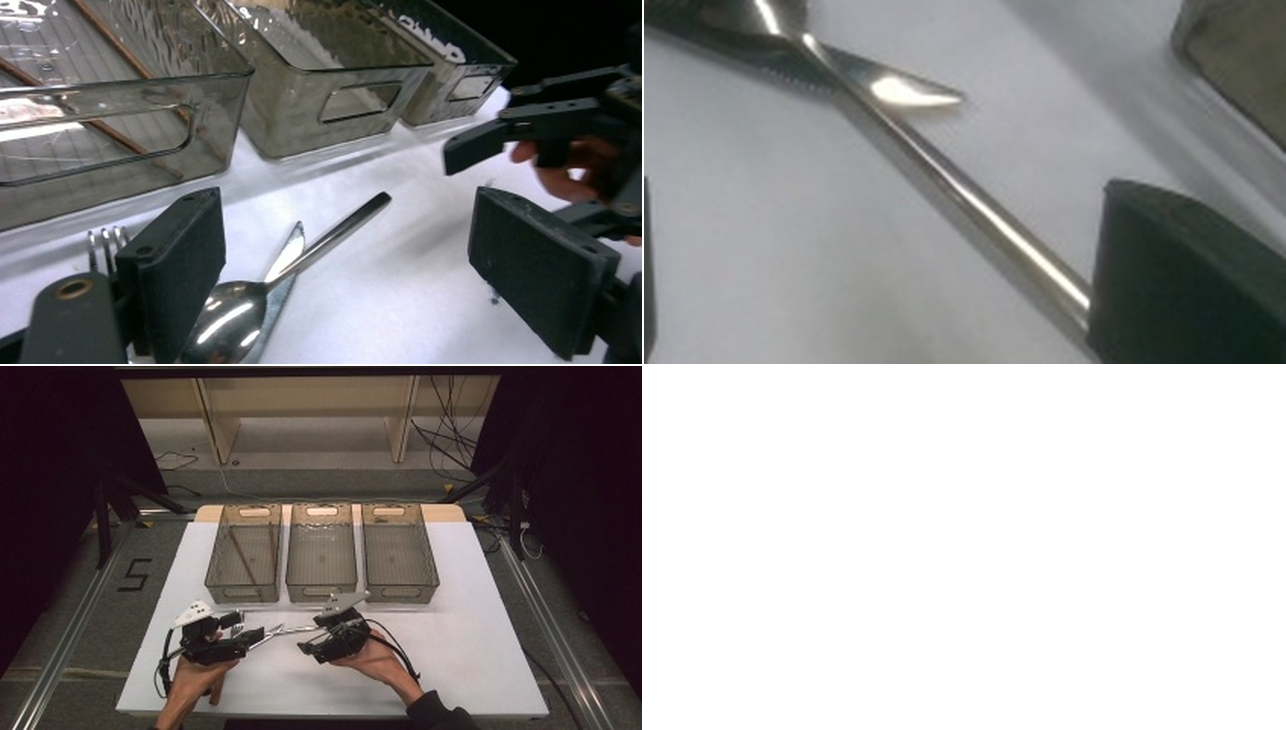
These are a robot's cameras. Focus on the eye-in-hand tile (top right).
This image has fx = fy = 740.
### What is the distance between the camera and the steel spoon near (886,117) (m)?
Approx. 0.195 meters.

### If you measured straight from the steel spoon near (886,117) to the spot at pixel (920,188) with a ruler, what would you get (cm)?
Approx. 2.2 centimeters.

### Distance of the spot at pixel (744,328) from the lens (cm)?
Approx. 16.4 centimeters.

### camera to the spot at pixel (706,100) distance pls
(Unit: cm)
Approx. 20.0 centimeters.

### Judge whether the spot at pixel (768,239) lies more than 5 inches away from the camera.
Yes.

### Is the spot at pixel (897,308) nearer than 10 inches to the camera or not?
Yes.

